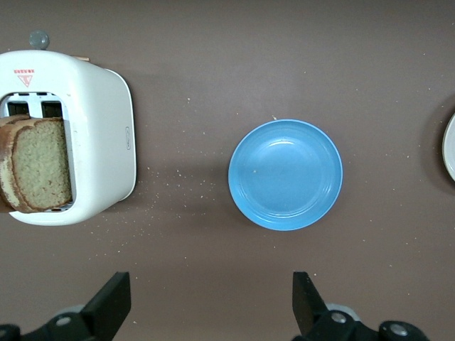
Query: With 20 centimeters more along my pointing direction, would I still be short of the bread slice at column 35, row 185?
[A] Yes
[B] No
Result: B
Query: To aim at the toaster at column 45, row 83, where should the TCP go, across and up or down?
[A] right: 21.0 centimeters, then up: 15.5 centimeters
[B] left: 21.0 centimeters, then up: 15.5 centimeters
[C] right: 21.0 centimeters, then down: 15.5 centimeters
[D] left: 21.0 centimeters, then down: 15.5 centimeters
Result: B
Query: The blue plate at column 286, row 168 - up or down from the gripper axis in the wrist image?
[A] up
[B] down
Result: A
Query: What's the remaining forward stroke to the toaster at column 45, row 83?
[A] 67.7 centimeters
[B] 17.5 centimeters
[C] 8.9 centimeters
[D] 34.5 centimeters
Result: B
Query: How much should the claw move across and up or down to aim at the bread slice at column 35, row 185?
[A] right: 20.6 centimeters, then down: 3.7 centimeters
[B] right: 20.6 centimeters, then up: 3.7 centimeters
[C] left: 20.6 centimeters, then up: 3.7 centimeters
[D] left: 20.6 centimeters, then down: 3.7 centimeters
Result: C
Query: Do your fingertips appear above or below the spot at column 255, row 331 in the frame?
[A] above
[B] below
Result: A
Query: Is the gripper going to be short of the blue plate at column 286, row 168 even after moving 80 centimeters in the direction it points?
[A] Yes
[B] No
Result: B
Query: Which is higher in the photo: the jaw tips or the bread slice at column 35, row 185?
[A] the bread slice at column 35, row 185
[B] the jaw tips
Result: A
